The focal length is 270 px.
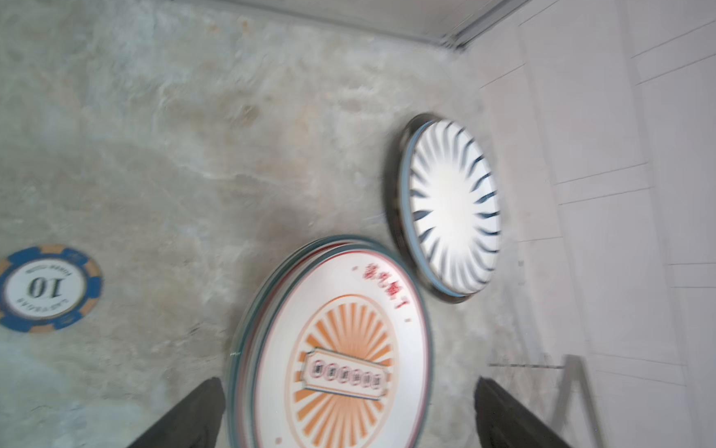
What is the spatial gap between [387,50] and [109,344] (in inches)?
14.30

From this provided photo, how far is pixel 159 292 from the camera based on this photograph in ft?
0.518

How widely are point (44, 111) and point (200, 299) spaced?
12.2 cm

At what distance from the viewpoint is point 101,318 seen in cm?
13.9

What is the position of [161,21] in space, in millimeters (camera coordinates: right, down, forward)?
(-130, -125, 180)

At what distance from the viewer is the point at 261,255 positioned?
0.202m

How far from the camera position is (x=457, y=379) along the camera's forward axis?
0.335 meters

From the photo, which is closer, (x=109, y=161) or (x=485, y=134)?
(x=109, y=161)

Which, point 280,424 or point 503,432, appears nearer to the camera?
point 503,432

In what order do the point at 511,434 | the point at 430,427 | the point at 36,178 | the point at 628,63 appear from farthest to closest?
the point at 628,63 → the point at 430,427 → the point at 36,178 → the point at 511,434

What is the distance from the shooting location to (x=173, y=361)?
0.515 feet

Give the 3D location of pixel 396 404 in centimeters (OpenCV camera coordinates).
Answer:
(3.6, 16.1, 25.8)

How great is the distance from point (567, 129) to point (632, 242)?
0.215 m

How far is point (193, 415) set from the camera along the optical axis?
0.071 meters

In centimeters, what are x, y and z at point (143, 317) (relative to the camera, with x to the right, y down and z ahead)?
(-12.3, 5.0, 15.1)

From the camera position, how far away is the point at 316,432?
0.199m

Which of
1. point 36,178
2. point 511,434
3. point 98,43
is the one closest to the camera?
point 511,434

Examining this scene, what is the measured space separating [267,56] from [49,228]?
0.595ft

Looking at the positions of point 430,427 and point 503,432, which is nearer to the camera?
point 503,432

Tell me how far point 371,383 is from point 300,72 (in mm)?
270

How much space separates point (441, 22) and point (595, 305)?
0.560 meters

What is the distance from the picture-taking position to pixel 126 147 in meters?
0.158

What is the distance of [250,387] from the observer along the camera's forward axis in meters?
0.175
